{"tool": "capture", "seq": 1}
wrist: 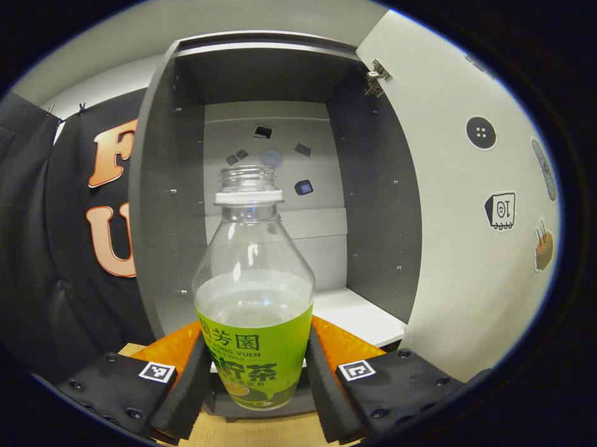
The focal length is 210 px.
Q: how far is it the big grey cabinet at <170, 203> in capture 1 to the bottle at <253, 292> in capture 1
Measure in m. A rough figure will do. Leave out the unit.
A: 0.23
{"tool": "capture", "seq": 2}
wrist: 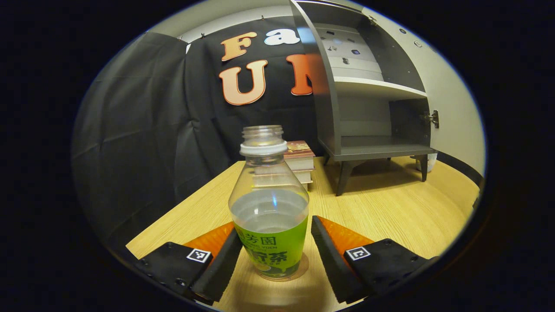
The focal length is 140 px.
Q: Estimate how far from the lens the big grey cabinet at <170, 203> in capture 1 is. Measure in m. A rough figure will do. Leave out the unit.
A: 0.24
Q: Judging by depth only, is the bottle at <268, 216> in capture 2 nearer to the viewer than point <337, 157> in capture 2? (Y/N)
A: Y.
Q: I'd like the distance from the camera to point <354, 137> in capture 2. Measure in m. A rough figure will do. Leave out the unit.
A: 0.48
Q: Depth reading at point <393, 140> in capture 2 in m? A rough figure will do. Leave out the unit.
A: 0.38
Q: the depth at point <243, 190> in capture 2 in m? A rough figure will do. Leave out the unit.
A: 0.10
